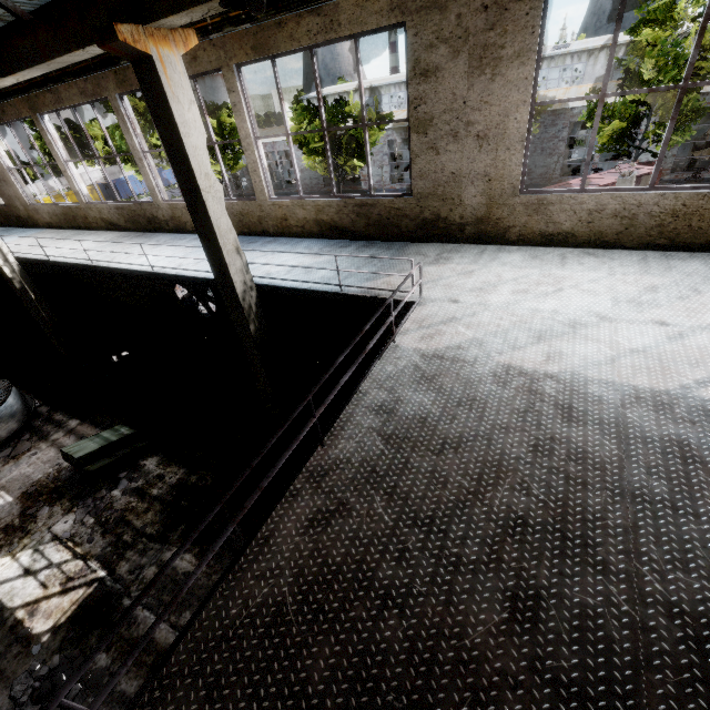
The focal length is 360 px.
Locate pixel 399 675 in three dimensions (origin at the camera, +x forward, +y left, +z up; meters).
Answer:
(2.03, -0.26, -1.83)

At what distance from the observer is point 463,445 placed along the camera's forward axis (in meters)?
3.25

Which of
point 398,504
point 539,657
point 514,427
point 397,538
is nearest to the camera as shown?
point 539,657

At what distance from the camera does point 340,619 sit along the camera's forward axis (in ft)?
7.50

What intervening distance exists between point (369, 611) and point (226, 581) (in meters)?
1.06

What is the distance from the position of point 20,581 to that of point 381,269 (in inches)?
366

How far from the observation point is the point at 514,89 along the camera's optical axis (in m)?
5.50

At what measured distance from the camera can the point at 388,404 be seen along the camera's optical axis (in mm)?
3807

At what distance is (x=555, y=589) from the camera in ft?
7.43

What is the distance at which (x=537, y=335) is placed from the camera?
14.6 ft

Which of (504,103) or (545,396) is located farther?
(504,103)

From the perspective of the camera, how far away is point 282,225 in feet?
29.6

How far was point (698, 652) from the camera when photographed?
1945mm

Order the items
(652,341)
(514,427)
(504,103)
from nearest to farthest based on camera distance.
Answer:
(514,427)
(652,341)
(504,103)

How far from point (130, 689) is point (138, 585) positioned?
1584 millimetres

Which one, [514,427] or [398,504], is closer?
[398,504]

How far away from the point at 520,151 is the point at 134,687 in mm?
10421

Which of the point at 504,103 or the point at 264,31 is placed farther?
the point at 264,31

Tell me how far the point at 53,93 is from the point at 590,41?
1957 inches

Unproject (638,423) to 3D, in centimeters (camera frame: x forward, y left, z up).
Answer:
(320, -255, -61)

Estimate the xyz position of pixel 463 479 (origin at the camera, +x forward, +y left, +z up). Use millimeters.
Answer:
(2973, -906, -1045)

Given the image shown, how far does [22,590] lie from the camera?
22.3ft

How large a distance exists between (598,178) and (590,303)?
13.7 meters
